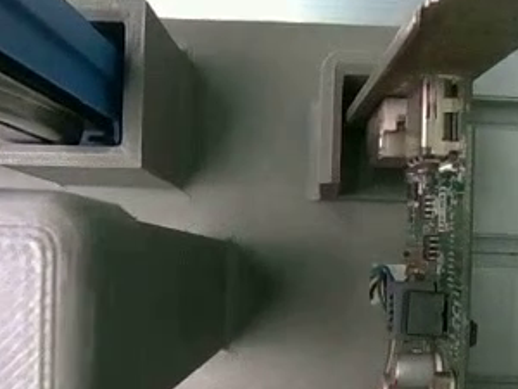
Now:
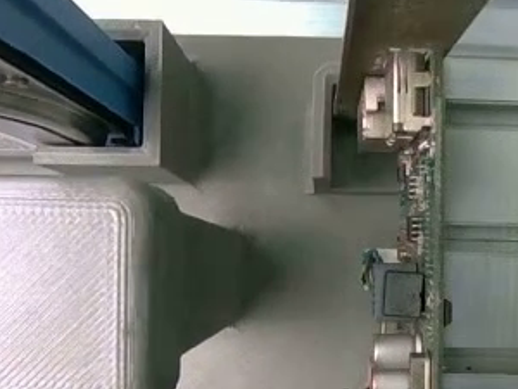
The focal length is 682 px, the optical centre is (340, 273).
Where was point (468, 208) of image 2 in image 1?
[490, 218]
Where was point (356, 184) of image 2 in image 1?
[367, 190]
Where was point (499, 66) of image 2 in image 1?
out of view
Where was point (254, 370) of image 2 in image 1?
out of view
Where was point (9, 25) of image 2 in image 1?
out of view
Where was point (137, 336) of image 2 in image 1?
out of view
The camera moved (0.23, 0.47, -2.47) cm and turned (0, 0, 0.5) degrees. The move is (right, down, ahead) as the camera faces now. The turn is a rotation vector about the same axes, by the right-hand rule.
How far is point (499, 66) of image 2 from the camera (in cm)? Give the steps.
Match in image 1: out of view, so can't triangulate
Depth ≈ 21.8 cm
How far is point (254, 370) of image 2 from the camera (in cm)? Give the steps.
Match in image 1: out of view, so can't triangulate
Depth ≈ 21.7 cm
